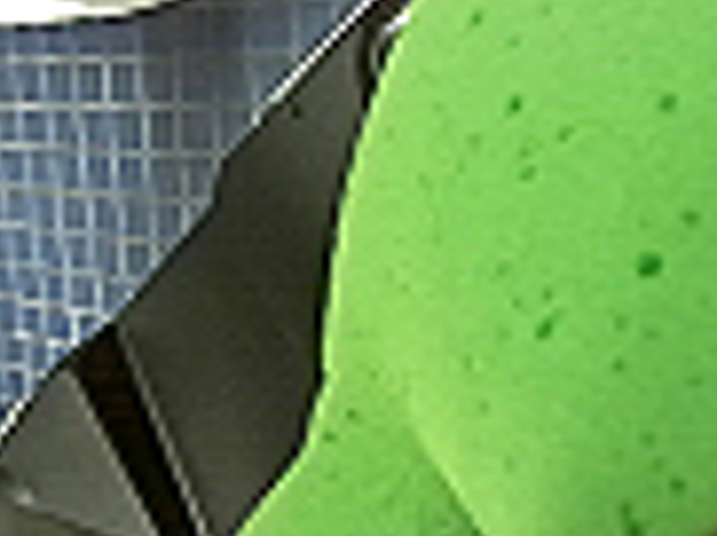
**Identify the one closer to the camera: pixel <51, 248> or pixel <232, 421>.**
The nearer one is pixel <232, 421>.

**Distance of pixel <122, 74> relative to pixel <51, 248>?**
Around 268 mm, point to point.

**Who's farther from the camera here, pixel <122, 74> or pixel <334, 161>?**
Pixel <122, 74>, by depth.

